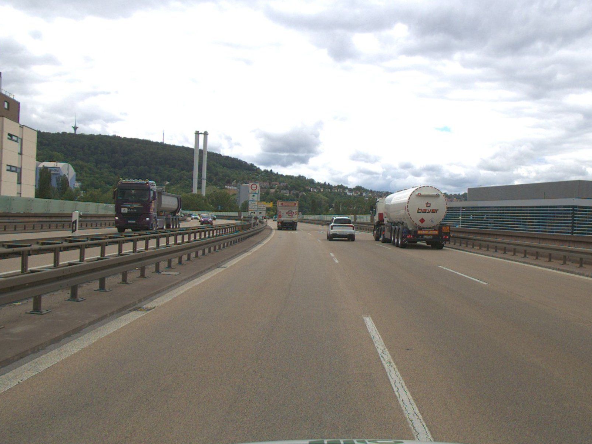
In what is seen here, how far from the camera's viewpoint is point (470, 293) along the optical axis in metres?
12.8

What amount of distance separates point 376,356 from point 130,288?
6.80 m

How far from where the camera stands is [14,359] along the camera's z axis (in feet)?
20.9

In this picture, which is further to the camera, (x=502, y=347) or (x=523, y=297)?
(x=523, y=297)

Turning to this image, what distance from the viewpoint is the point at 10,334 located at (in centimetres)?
737

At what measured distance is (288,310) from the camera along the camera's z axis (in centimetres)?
1021

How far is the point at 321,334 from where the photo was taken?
8.01 metres

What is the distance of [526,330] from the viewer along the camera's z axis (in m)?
8.46

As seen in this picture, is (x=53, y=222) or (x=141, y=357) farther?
(x=53, y=222)

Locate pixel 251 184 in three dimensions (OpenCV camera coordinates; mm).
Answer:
(-3683, -2942, 49337)

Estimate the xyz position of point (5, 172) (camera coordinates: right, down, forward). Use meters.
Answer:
(-38.67, -6.30, 81.64)

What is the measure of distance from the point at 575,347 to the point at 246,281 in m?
8.76

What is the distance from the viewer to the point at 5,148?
267 ft

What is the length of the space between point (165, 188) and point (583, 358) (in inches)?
1643

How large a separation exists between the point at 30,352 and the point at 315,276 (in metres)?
9.95

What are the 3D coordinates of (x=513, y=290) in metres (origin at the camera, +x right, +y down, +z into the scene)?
(4.98, 1.51, 13.50)

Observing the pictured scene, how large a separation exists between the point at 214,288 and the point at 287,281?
7.51 ft

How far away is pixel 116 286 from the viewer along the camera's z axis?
40.0ft

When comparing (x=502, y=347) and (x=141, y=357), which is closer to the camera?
(x=141, y=357)

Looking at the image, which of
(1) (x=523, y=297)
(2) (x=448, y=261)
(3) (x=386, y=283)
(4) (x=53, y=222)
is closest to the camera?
(1) (x=523, y=297)

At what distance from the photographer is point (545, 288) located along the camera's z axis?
1403cm

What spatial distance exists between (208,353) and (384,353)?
2030 mm

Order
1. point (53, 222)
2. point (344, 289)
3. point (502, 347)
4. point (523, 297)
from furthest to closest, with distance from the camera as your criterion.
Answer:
point (53, 222)
point (344, 289)
point (523, 297)
point (502, 347)
